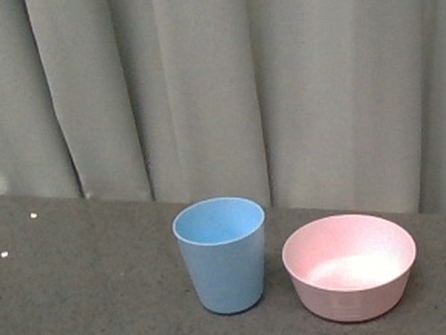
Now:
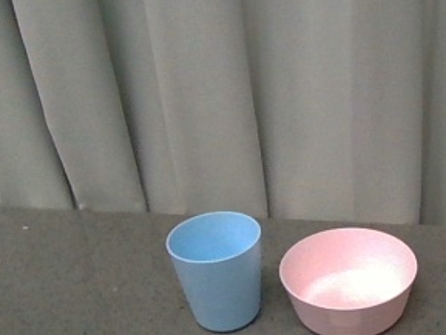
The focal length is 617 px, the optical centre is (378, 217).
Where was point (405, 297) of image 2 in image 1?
[404, 281]
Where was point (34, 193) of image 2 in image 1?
[43, 182]
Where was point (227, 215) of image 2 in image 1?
[232, 201]
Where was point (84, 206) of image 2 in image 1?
[91, 194]
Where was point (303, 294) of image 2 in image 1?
[305, 277]
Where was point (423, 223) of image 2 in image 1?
[422, 211]
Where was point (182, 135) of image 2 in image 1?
[188, 124]
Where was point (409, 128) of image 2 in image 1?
[409, 119]
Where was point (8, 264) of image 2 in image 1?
[18, 250]
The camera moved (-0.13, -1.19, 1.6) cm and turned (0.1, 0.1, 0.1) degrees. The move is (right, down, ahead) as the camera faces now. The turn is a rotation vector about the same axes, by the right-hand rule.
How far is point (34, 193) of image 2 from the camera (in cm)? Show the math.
In image 1: (43, 182)
Lens distortion: small
Without the rotation = (43, 182) rotated by (-0.1, -0.1, -0.1) degrees = (42, 184)
Shift in y = 184 - 193 = -9 px, too small to triangulate
Estimated depth ≈ 70.9 cm
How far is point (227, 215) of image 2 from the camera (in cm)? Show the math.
In image 1: (232, 201)
Lens distortion: small
Without the rotation = (232, 201) rotated by (-0.1, -0.1, -0.1) degrees = (231, 202)
Shift in y = 202 - 215 = -13 px
Pixels from centre = 202 - 217 = -15 px
Depth = (focal length × move down - pixels from centre × move ahead) / shift = (617 × (-1.19) - (-15) × 1.6) / (-13) = (-734.23 - (-24)) / (-13) = -710.23 / (-13) = 54.6 cm
